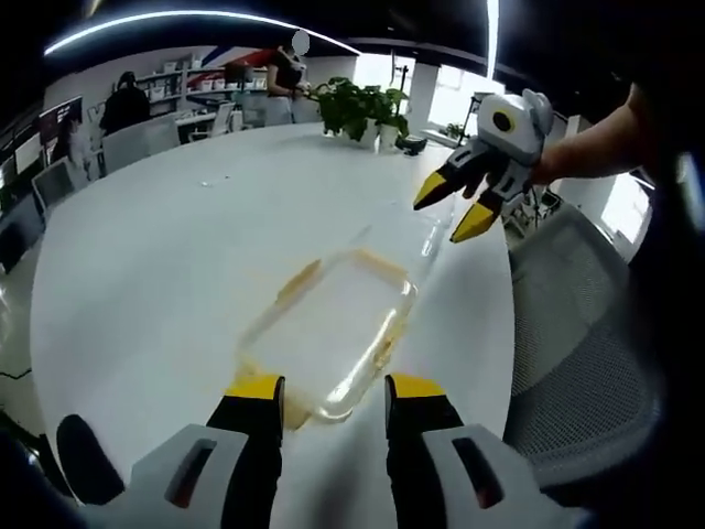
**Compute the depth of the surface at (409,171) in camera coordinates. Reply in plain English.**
The surface at (409,171) lies at roughly 0.662 meters from the camera.

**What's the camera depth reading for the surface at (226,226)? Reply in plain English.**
The camera sees the surface at (226,226) at a depth of 0.303 meters.

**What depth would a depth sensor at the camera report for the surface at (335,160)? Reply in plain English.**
The camera sees the surface at (335,160) at a depth of 0.624 meters.

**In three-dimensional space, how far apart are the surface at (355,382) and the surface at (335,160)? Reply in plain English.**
The straight-line distance between the surface at (355,382) and the surface at (335,160) is 0.606 meters.

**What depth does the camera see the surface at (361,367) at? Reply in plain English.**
The camera sees the surface at (361,367) at a depth of 0.179 meters.

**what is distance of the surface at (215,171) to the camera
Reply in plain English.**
Seen from the camera, the surface at (215,171) lies at a depth of 0.473 meters.

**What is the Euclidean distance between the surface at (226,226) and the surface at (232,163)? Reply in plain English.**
The Euclidean distance from the surface at (226,226) to the surface at (232,163) measures 0.334 meters.

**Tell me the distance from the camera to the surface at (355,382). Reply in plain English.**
The picture puts the surface at (355,382) at a depth of 0.168 meters.

